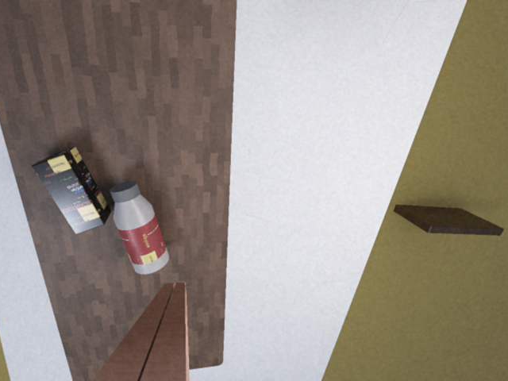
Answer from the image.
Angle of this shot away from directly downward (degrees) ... 27
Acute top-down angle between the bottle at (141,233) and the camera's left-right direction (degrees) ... 81
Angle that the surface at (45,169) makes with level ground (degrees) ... 0
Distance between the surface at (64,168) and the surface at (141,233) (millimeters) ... 105
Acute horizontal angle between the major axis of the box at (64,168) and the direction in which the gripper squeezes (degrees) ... 75
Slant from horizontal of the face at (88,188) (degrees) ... 89
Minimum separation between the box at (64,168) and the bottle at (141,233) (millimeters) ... 9
